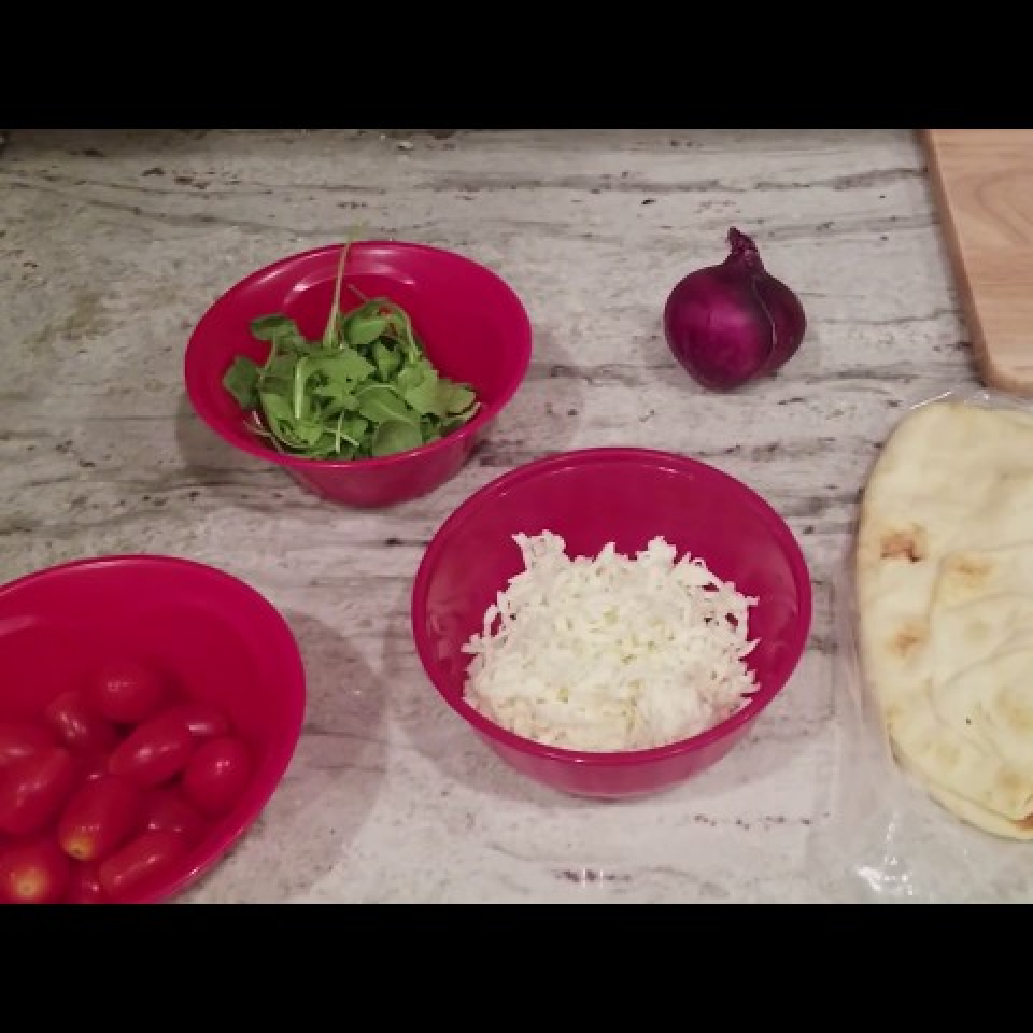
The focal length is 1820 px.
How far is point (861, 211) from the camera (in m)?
0.937
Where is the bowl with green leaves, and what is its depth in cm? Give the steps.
Pixel: (362, 366)
Edge pixels: (186, 384), (530, 349)
Apparent span = √((530 - 186)² + (384 - 349)²) = 346 px
True span ≈ 14.7 cm
Depth = focal length × true span / apparent span = 1820 × 14.7 / 346 = 77.3 cm
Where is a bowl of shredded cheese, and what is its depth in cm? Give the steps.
Pixel: (610, 616)
Edge pixels: (412, 629), (812, 603)
Apparent span = √((812 - 412)² + (629 - 603)²) = 401 px
True span ≈ 15.7 cm
Depth = focal length × true span / apparent span = 1820 × 15.7 / 401 = 71.3 cm
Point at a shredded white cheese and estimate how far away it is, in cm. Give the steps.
Pixel: (612, 648)
Edge pixels: (465, 651), (754, 642)
Apparent span = √((754 - 465)² + (651 - 642)²) = 289 px
True span ≈ 11.1 cm
Depth = focal length × true span / apparent span = 1820 × 11.1 / 289 = 69.9 cm
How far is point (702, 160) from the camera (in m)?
0.966
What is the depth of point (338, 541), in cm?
78.0
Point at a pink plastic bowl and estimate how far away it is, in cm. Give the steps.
Pixel: (588, 526)
Edge pixels: (412, 599), (808, 582)
Apparent span = √((808 - 412)² + (599 - 582)²) = 396 px
True span ≈ 15.9 cm
Depth = focal length × true span / apparent span = 1820 × 15.9 / 396 = 73.1 cm
